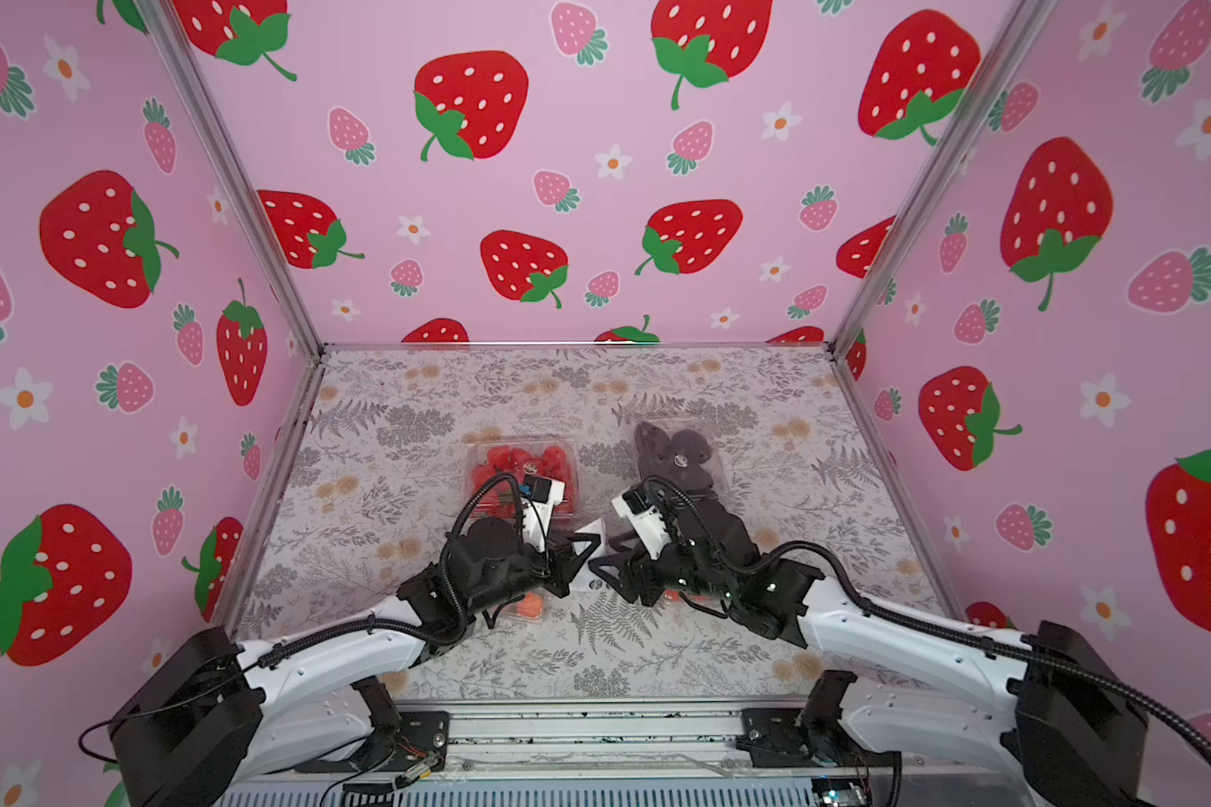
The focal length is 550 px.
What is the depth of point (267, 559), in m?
0.931
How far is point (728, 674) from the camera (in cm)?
81.5
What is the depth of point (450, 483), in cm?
102.0
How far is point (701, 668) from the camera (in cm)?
81.7
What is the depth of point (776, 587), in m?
0.602
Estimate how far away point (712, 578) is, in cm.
65.4
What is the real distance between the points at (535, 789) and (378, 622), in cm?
37.6
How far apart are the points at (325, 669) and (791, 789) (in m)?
0.627
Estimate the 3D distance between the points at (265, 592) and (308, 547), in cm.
9.1
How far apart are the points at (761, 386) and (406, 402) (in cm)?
74.8
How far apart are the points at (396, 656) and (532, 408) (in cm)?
63.6
